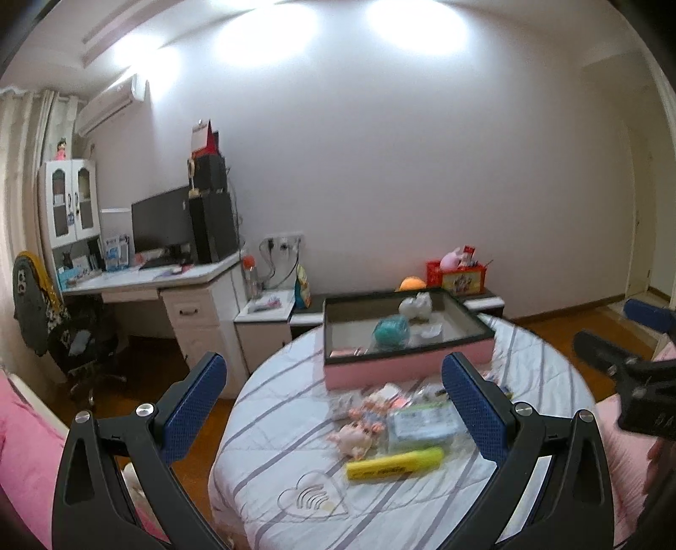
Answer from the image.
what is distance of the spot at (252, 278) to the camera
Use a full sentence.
Relative to the camera, the spot at (252, 278) sits at a depth of 1.473 m.
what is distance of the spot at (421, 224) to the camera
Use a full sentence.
Relative to the camera, the spot at (421, 224) sits at a depth of 1.466 m.
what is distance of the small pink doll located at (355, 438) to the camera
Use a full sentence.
Relative to the camera, the small pink doll located at (355, 438) sits at a depth of 0.240 m.
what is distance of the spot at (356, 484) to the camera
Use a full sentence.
Relative to the camera, the spot at (356, 484) sits at a depth of 0.204 m.
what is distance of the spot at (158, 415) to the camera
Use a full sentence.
Relative to the camera, the spot at (158, 415) sits at a depth of 0.061 m.
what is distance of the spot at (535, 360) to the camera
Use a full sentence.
Relative to the camera, the spot at (535, 360) sits at a depth of 0.326 m.
